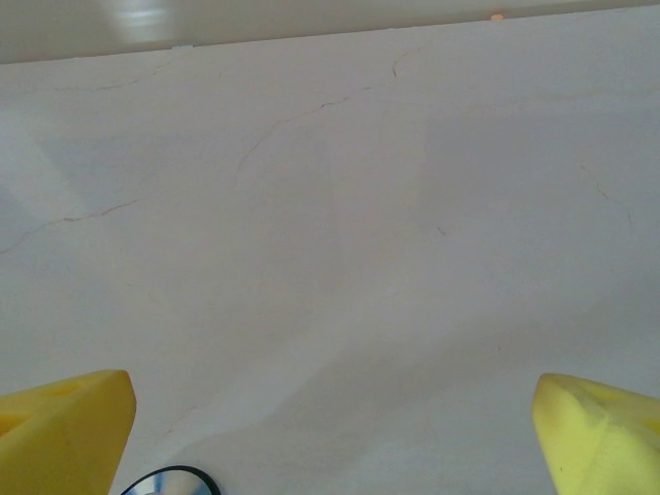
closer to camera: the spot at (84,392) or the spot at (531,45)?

The spot at (84,392)

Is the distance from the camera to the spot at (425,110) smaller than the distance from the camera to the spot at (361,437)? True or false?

False

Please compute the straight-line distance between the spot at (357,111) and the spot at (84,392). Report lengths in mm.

Roughly 255 millimetres

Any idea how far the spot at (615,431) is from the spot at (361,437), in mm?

Roughly 102 millimetres

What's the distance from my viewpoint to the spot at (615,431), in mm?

Roughly 69 millimetres

